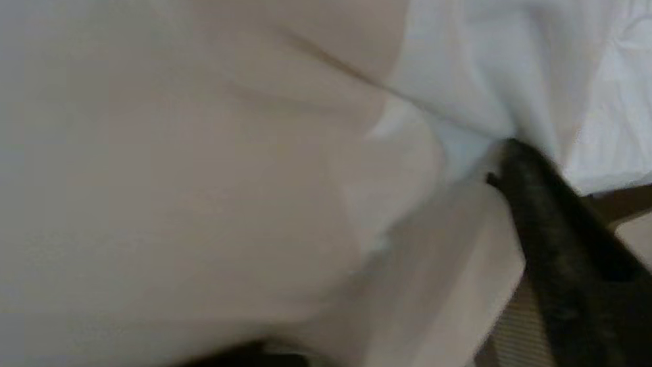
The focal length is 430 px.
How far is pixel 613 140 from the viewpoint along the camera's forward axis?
1.062 feet

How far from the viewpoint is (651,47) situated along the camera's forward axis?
317 mm

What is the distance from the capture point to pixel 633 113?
0.327m

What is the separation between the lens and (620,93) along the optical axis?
317mm

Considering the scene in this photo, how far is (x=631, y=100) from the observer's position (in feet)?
1.059

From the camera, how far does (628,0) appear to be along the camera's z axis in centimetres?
30.1
